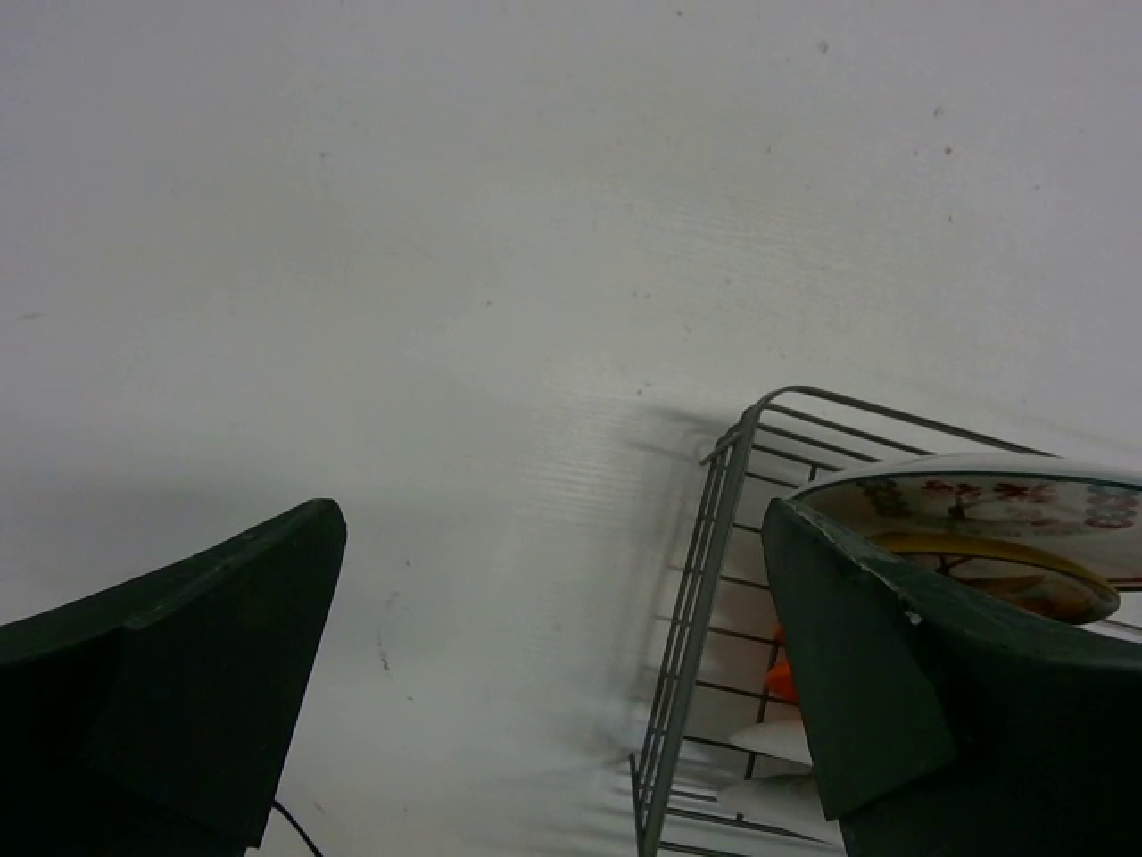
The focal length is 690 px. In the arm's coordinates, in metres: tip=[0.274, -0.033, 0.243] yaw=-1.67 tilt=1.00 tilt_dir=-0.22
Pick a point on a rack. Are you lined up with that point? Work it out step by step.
Rack: pixel (803, 432)
Going straight down, the gripper lands at: (486, 503)
Gap right in the image ≈ 0.193 m
Gap up in the image ≈ 0.041 m
Image right, in the arm's axes = (cos(yaw), sin(yaw)) = (cos(-1.67), sin(-1.67)) = (-0.099, -0.995)
Image up, in the arm's axes = (-sin(yaw), cos(yaw)) = (0.995, -0.099)
Move = gap right * image right + gap up * image up = 0.193 * (-0.099, -0.995) + 0.041 * (0.995, -0.099) = (0.022, -0.196) m
New position = tip + move = (0.274, -0.033) + (0.022, -0.196) = (0.296, -0.229) m
Length of the move = sqrt(0.022^2 + (-0.196)^2) = 0.197 m
Lined up (within 0.02 m)? 0.197 >= 0.02, so no
